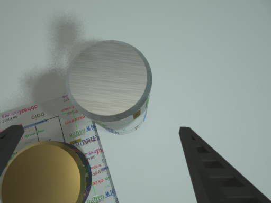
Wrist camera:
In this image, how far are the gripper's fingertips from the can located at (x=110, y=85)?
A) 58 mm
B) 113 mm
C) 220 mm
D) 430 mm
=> A)
